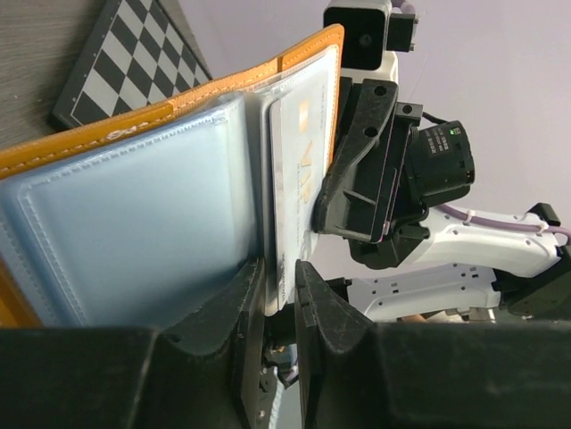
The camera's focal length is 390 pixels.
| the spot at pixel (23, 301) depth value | 0.09m. |
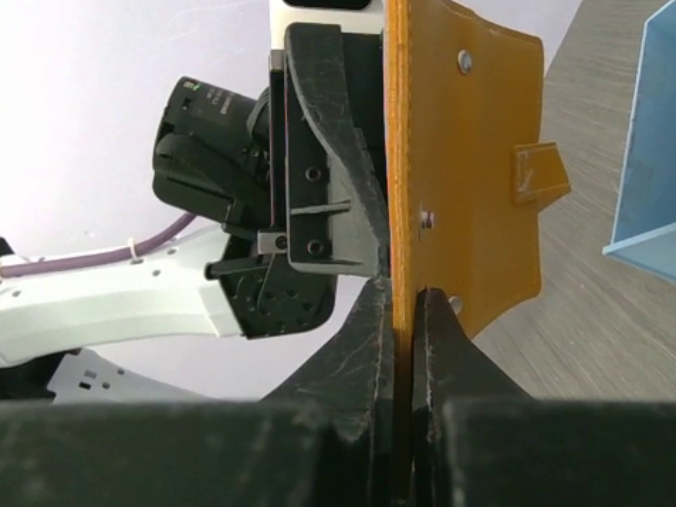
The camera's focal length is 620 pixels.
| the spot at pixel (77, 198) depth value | 0.77m. |
